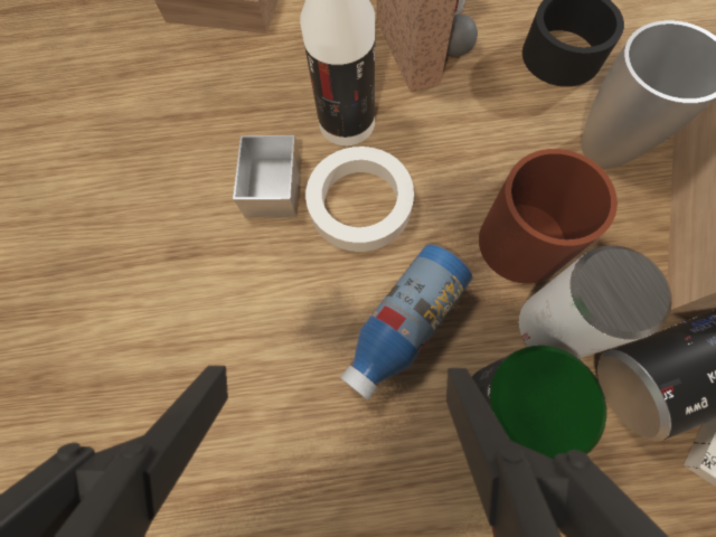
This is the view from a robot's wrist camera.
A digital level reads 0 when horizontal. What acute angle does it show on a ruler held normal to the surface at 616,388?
0 degrees
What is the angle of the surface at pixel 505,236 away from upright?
0 degrees
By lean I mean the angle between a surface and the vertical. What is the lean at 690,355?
67 degrees
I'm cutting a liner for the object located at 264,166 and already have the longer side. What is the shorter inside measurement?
5.2cm
